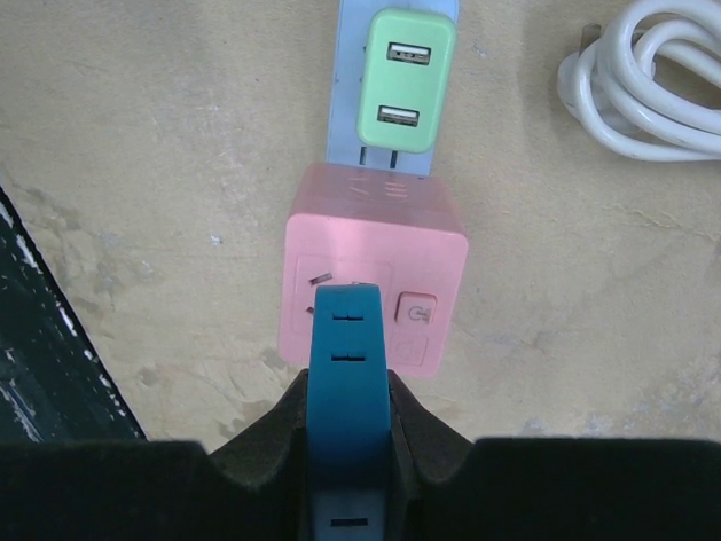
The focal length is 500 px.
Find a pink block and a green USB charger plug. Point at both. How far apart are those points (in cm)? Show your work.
Pink block: pixel (376, 232), depth ~ 15.7 cm
Green USB charger plug: pixel (409, 48), depth ~ 14.5 cm
Difference in the image plane ~ 5.3 cm
Depth difference = 15.7 - 14.5 = 1.2 cm
Straight-line distance = sqrt(difference in the image plane**2 + depth difference**2) = sqrt(5.3**2 + 1.2**2) = 5.4 cm
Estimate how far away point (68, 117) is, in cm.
22.9
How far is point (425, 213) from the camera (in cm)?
16.9
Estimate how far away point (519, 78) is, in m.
0.21
